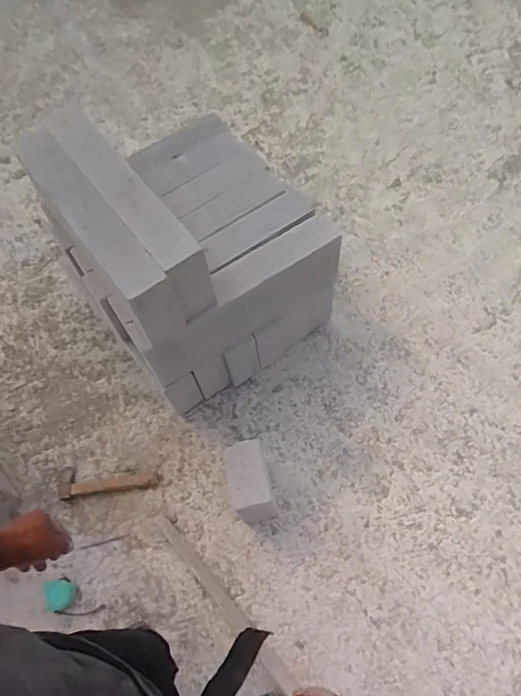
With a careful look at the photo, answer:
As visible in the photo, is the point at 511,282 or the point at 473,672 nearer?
the point at 473,672

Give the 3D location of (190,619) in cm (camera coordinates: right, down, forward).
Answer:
(-19.5, 74.8, 132.2)

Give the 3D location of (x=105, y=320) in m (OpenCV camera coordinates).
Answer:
(-0.575, -0.094, 1.910)

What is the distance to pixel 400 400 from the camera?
5.233 ft

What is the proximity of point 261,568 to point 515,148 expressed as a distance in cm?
191.1

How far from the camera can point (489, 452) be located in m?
1.491

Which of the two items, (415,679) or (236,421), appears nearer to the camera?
(415,679)

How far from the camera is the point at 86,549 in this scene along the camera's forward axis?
1.445 m

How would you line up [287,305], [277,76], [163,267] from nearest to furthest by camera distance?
[163,267] → [287,305] → [277,76]

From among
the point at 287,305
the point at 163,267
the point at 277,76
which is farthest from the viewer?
the point at 277,76

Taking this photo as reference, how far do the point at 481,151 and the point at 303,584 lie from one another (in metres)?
1.830

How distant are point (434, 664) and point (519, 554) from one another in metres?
0.383

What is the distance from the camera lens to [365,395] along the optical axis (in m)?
1.611

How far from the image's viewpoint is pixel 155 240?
3.794 feet

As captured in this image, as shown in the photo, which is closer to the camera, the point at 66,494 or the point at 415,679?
the point at 415,679

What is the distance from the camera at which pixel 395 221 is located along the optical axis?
2.008m

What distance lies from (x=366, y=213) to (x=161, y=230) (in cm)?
111.5

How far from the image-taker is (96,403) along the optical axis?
170.7 centimetres

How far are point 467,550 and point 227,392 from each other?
33.61 inches

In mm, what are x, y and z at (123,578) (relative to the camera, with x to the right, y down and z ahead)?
(-395, 663, 1392)

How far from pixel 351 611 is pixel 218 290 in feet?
3.019

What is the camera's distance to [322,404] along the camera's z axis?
1.617m

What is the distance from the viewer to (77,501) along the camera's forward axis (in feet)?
5.004
